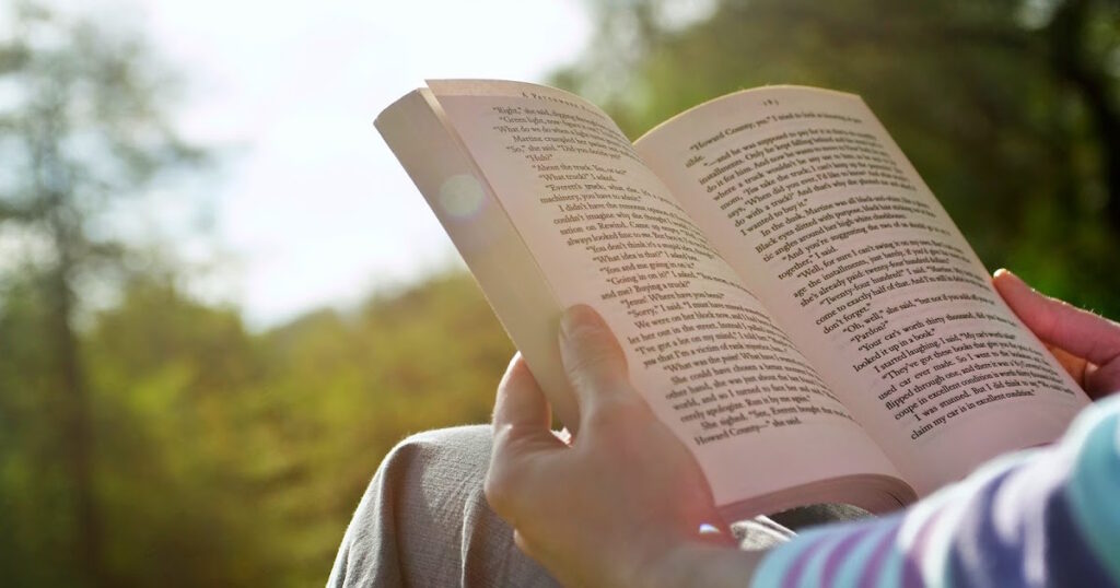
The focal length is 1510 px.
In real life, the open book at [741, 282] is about 260 mm long.
